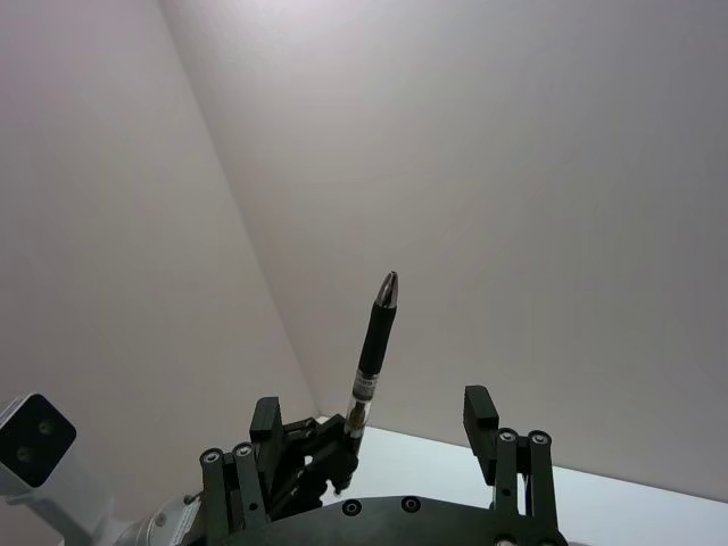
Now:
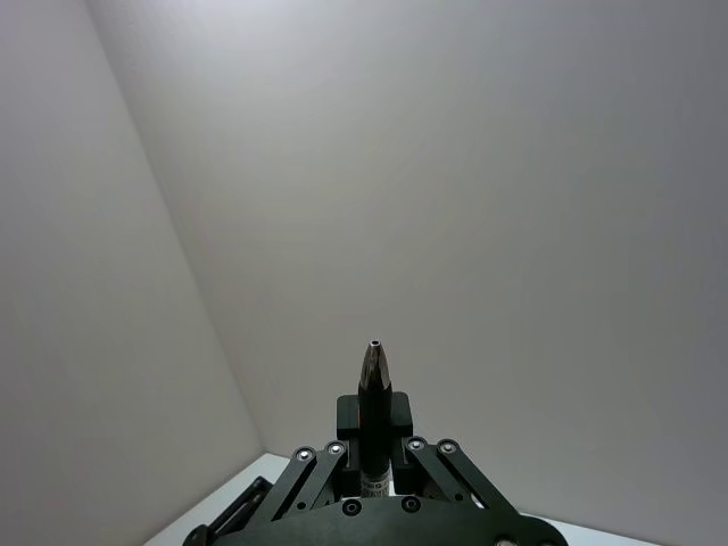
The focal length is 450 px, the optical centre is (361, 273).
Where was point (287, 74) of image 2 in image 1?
[337, 65]
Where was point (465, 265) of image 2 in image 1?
[499, 234]
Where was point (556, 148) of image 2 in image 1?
[580, 122]
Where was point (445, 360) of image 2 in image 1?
[482, 323]
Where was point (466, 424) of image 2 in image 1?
[502, 383]
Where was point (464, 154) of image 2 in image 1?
[497, 131]
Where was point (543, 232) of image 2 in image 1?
[569, 201]
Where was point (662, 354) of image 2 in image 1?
[681, 311]
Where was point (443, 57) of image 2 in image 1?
[476, 43]
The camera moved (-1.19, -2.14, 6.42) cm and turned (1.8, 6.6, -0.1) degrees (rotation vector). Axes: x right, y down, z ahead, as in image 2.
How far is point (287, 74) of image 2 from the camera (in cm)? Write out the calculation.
Match in image 1: (337, 65)
Lens distortion: small
Corrected for the turn = (337, 65) rotated by (-1.8, -6.6, 0.1) degrees = (286, 79)
Disparity in y = 79 − 74 = 5 px, too small to triangulate
Estimated depth ≈ 56.8 cm
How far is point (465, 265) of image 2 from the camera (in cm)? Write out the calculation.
Match in image 1: (499, 234)
Lens distortion: small
Corrected for the turn = (499, 234) rotated by (-1.8, -6.6, 0.1) degrees = (444, 249)
Disparity in x = 444 − 465 = -21 px
Pixels from centre = 444 − 361 = 83 px
Depth = (focal length × move right − pixels from centre × move ahead) / disparity = (450 × (-1.19) − 83 × 6.42) / (-21) = (-535.5 − 532.86) / (-21) = -1068.36 / (-21) = 50.9 cm
